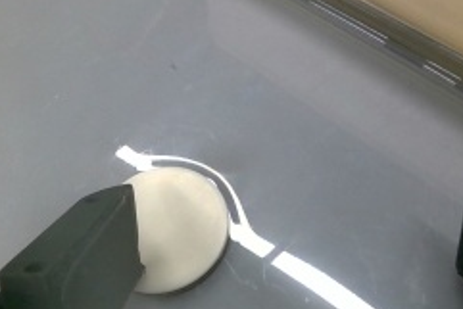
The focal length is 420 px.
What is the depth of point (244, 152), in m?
0.125
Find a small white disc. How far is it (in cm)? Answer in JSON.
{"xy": [185, 227], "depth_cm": 11.0}
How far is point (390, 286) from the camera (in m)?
0.104
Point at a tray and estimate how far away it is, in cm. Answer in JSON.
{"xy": [47, 95], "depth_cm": 14.0}
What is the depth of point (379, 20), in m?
0.146
